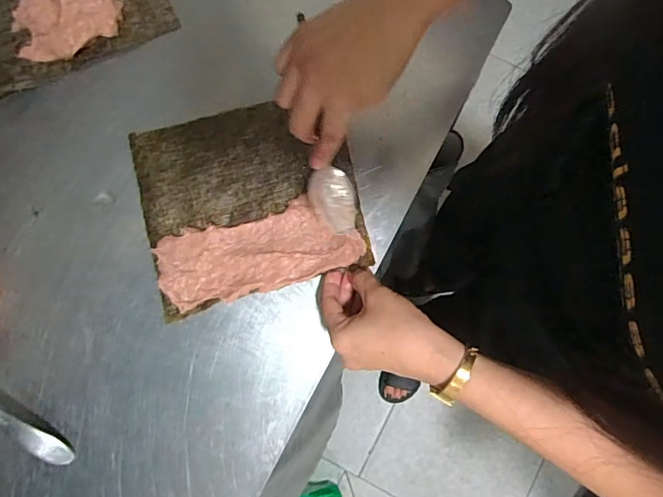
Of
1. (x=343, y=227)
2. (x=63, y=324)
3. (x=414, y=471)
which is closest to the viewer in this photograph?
(x=343, y=227)

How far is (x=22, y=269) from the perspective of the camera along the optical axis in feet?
1.516

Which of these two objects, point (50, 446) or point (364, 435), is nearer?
point (50, 446)

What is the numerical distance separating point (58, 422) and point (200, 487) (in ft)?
0.447

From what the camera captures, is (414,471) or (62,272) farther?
(414,471)

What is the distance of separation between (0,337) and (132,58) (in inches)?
11.38

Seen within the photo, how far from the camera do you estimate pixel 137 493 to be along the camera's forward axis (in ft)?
1.406

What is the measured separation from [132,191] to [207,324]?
14.7 centimetres

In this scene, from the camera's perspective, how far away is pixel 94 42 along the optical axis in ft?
1.599

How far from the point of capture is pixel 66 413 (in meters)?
0.440

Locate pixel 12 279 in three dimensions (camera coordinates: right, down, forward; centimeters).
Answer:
(-28.9, 2.8, 46.1)

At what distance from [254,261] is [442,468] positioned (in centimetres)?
99.3

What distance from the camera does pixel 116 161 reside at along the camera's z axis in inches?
18.52

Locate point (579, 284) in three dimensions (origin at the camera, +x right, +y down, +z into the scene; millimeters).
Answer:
(362, 52, 654)

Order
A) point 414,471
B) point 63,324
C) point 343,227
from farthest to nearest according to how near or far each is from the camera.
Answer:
point 414,471
point 63,324
point 343,227

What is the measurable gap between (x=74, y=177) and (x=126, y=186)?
0.167 ft

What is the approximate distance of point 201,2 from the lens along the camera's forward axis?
19.33 inches

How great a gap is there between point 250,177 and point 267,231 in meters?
0.058

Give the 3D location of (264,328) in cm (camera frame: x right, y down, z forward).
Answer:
(-5.9, 7.3, 44.1)

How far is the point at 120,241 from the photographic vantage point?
46.1 centimetres

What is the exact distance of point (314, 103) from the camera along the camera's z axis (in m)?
0.330

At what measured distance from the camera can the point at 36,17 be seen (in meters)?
0.457

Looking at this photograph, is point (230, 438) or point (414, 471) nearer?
point (230, 438)
